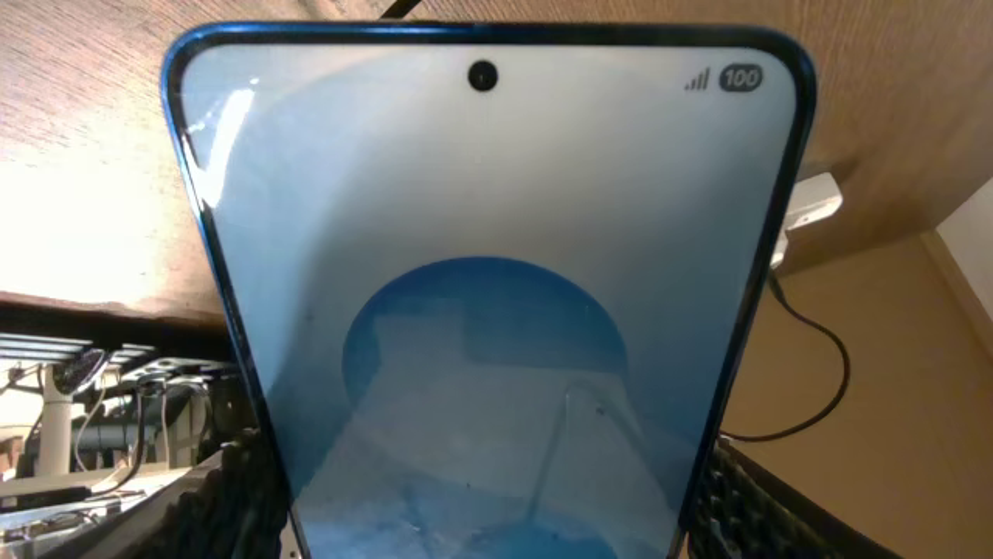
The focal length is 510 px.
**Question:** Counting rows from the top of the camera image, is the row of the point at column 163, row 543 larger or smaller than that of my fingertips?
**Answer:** larger

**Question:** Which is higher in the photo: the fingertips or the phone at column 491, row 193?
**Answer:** the phone at column 491, row 193

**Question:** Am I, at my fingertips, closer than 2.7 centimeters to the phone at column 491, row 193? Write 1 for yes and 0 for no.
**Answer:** 0

